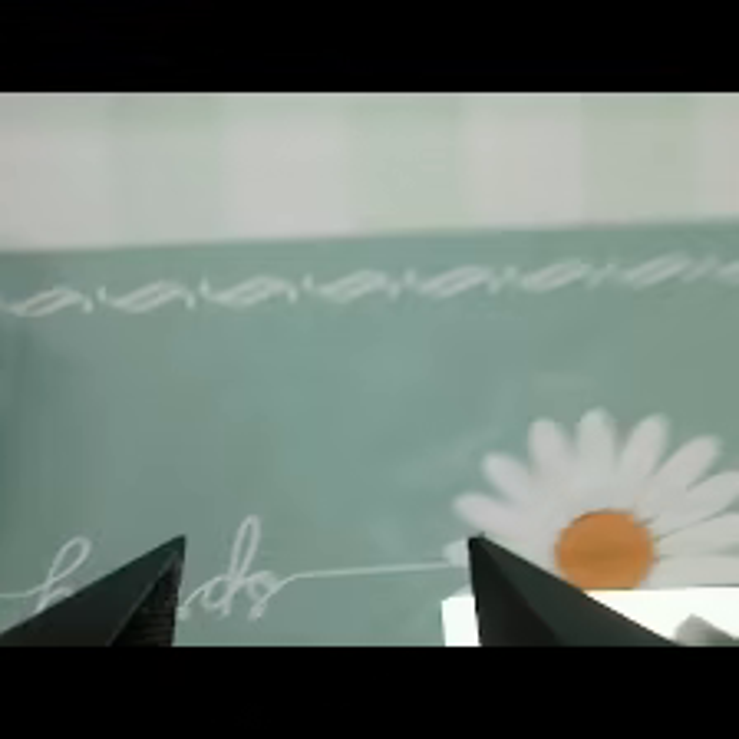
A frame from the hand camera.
Prompt: Check whether the distance from the camera to the surface at (344, 301) is below 40 centimeters.
Response: yes

Prompt: I want to know how far the surface at (552, 555) is from the camera.
Response: 31.5 centimeters

Prompt: Checking: how far is the surface at (344, 301) from the surface at (447, 348)?
Response: 4.4 centimeters

Prompt: What's the straight distance from the surface at (24, 173) over to the surface at (552, 555)?
Response: 25.2 centimeters

Prompt: how far apart the surface at (239, 397) and the surface at (404, 516)
Response: 8.2 centimeters

Prompt: Compute the depth of the surface at (239, 397) in camera coordinates.
Response: 29.2 centimeters

Prompt: How far does the camera sit from the surface at (404, 516)?
Response: 30.6 centimeters

Prompt: What's the range from the camera to the surface at (592, 275)?
Response: 29.2 centimeters

